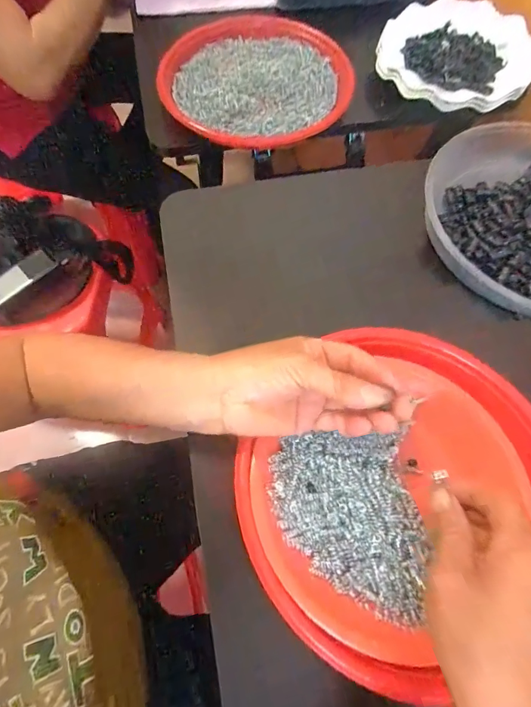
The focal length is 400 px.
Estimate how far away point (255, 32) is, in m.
0.491
